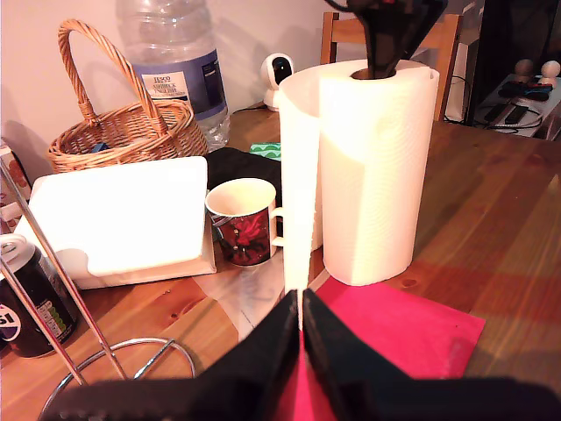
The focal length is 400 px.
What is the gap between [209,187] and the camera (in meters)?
0.553

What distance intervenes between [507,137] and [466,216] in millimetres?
264

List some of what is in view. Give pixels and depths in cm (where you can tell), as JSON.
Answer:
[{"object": "roll", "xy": [373, 174], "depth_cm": 35.6}, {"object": "water bottle", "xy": [171, 53]}, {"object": "mug", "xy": [243, 219], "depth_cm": 42.9}, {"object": "wicker basket", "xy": [124, 122], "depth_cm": 66.0}, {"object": "white paper bag", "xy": [132, 219], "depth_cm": 44.6}, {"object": "red mat", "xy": [394, 324], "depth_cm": 37.9}]

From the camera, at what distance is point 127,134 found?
26.36 inches

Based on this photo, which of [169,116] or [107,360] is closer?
[107,360]

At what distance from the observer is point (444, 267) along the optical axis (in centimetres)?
44.2

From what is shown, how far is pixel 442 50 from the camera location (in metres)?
0.791

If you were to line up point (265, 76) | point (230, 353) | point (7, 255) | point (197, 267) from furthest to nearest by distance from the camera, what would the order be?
point (265, 76) > point (197, 267) > point (7, 255) > point (230, 353)

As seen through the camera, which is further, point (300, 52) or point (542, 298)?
point (300, 52)

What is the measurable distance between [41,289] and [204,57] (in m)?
0.453

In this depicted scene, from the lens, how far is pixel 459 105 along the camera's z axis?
139.5 centimetres

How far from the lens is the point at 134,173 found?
48.7 cm

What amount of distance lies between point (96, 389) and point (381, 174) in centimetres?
32.5

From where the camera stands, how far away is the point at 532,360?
13.26 inches

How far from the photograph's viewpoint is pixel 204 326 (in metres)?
0.408

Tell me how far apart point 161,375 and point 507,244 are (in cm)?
39.9

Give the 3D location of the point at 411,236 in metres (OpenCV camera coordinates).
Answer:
(0.133, 0.022, 0.423)

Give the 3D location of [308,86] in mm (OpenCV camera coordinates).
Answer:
(20, -115, 353)
